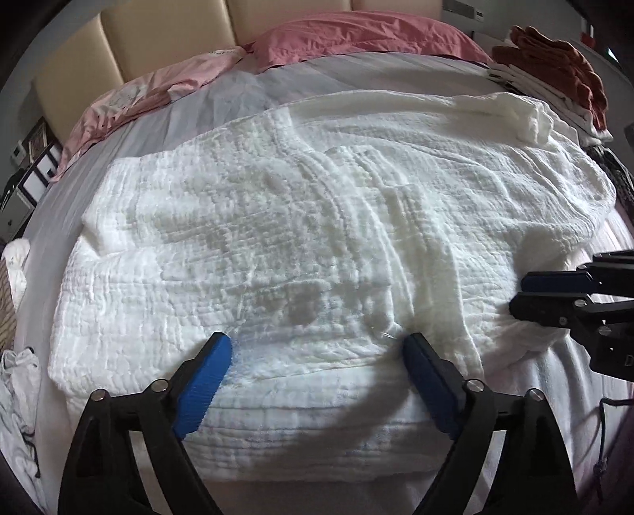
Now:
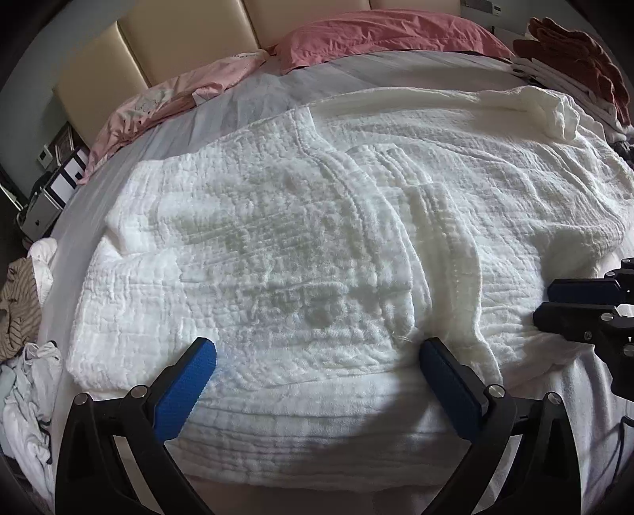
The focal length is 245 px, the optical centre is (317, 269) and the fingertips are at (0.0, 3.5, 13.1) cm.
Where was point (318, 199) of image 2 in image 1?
[299, 198]
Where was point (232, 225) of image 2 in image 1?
[212, 224]
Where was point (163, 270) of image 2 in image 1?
[143, 268]
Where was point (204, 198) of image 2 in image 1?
[183, 196]
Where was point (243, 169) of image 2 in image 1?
[222, 168]
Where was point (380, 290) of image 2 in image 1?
[361, 287]
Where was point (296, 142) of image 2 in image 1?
[274, 141]
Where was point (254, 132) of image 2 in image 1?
[232, 131]
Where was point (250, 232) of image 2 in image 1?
[232, 230]
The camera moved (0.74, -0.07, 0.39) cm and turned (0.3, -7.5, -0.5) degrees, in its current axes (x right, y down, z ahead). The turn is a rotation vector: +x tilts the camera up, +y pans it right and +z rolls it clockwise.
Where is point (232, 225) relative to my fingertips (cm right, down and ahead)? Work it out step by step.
In image 1: (212, 224)
Lens distortion: too large to triangulate
Estimated depth ≈ 15.4 cm
Right of the camera ≈ -5.7 cm
Down from the camera ≈ -2.9 cm
Offset = (right, down, depth) - fingertips = (-5.7, -2.9, 15.4) - (0.0, 3.5, 13.1) = (-5.7, -6.4, 2.3) cm
Between the fingers? no
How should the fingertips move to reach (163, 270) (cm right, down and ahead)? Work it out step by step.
In image 1: (143, 268)
Lens distortion: too large to triangulate
Estimated depth ≈ 13.9 cm
Right of the camera ≈ -10.2 cm
Down from the camera ≈ 0.0 cm
Offset = (right, down, depth) - fingertips = (-10.2, 0.0, 13.9) - (0.0, 3.5, 13.1) = (-10.2, -3.5, 0.8) cm
Between the fingers? no
